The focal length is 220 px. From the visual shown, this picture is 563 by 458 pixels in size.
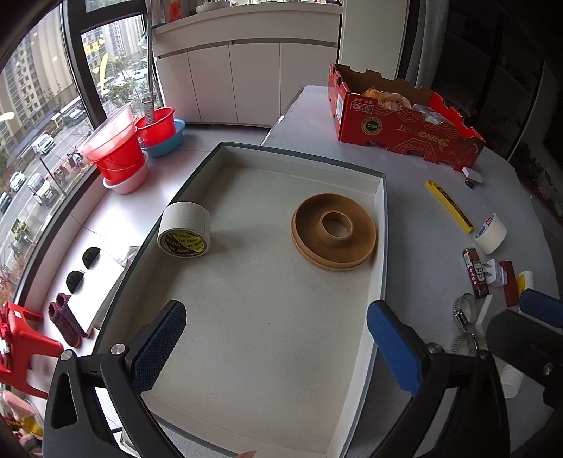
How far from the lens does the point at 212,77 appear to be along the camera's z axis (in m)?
0.972

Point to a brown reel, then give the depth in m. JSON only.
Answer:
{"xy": [333, 235], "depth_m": 0.202}

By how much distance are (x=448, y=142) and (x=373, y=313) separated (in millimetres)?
354

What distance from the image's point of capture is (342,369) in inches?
5.68

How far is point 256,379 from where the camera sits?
0.463 feet

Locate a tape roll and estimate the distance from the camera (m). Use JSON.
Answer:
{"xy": [184, 229], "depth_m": 0.161}

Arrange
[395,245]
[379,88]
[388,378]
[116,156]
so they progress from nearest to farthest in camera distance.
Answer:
[388,378] → [395,245] → [379,88] → [116,156]

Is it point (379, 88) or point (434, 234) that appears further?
point (379, 88)

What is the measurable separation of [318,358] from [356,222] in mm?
131

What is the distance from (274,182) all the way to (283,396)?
0.222 meters

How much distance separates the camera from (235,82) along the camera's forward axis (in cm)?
98.0

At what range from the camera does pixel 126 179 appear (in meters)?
0.944

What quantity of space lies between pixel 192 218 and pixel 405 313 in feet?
0.684

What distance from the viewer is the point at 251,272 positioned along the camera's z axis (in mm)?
189

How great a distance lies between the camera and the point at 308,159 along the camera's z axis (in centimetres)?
23.4

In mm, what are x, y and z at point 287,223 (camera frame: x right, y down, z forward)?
(11, -18, 217)

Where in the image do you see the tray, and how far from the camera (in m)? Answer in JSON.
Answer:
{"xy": [382, 218], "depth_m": 0.189}

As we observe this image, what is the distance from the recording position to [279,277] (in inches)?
7.32

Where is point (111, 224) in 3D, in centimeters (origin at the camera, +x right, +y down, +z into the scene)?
(-88.4, -8.8, 91.0)

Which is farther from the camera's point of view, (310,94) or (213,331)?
(310,94)
